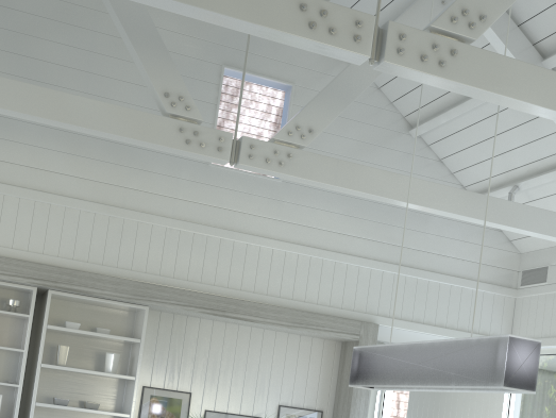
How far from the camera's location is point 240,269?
9.19 metres

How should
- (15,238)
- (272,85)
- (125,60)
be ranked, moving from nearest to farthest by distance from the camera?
(15,238), (125,60), (272,85)

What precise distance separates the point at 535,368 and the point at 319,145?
5.21m

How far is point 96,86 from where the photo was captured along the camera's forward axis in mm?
9011

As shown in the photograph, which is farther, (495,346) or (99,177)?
(99,177)

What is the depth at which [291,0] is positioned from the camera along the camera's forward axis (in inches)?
183

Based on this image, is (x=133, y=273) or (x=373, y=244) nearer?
(x=133, y=273)

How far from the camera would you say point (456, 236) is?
10.1m

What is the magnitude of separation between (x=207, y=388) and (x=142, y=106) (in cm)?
279

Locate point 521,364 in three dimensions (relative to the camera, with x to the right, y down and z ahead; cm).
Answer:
(126, 79, 476)

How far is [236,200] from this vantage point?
30.5ft

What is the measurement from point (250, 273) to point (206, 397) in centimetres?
131

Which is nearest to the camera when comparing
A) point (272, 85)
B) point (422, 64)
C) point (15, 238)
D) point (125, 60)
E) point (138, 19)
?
point (422, 64)

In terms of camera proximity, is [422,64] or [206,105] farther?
[206,105]

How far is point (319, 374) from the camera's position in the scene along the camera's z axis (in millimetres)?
9658

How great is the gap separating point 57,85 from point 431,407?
19.2 feet

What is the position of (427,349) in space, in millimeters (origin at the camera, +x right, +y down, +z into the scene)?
(894, 829, 5519)

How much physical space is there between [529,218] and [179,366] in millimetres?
3670

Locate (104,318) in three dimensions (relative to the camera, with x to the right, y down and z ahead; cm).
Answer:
(-170, 107, 914)

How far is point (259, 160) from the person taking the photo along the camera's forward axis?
6963mm

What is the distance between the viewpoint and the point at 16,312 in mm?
8522

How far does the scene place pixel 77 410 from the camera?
27.8ft

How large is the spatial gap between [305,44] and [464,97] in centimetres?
475
